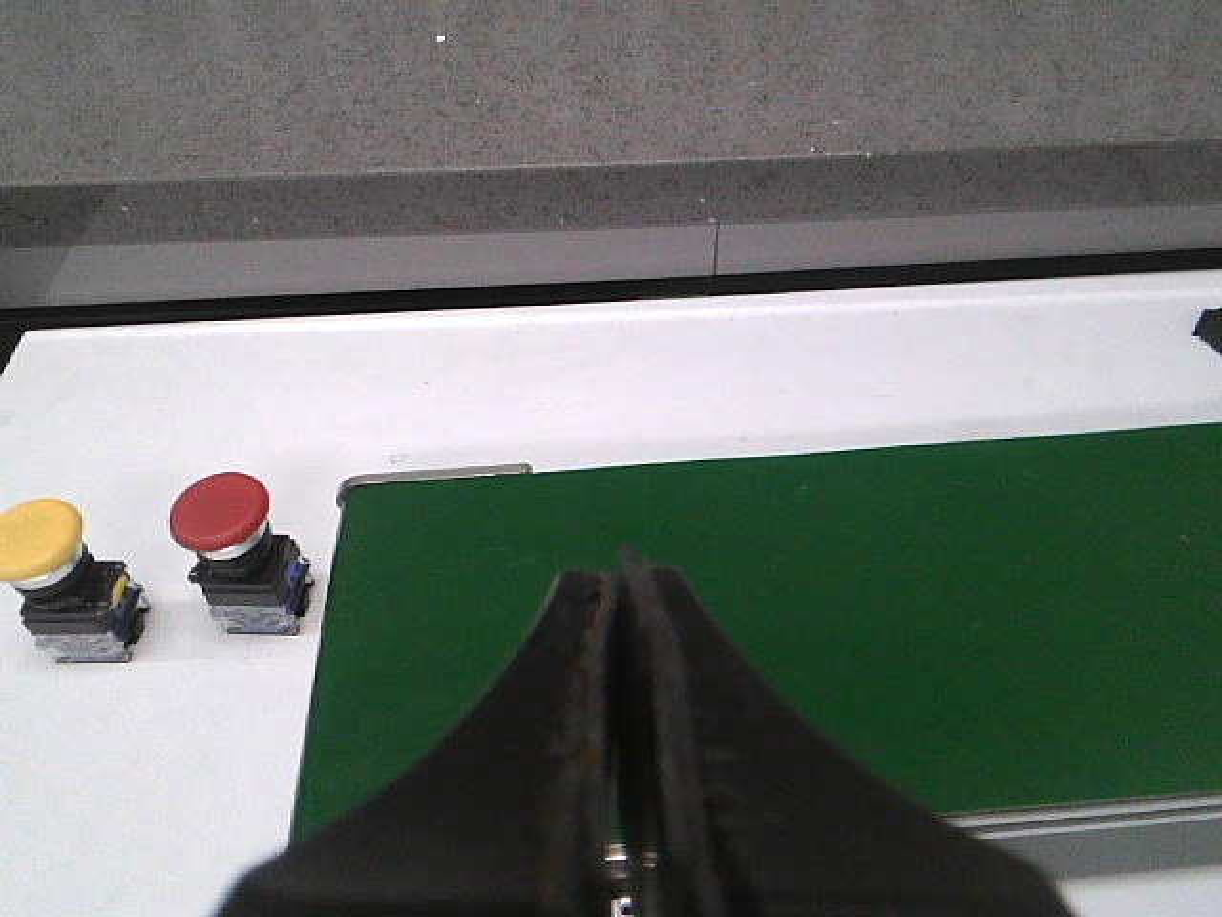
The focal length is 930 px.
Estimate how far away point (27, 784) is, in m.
0.371
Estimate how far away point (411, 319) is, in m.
0.560
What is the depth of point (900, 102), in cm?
53.0
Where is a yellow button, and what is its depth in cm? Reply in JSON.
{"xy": [41, 530], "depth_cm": 36.5}
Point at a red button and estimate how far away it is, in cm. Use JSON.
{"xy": [222, 507], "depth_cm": 37.2}
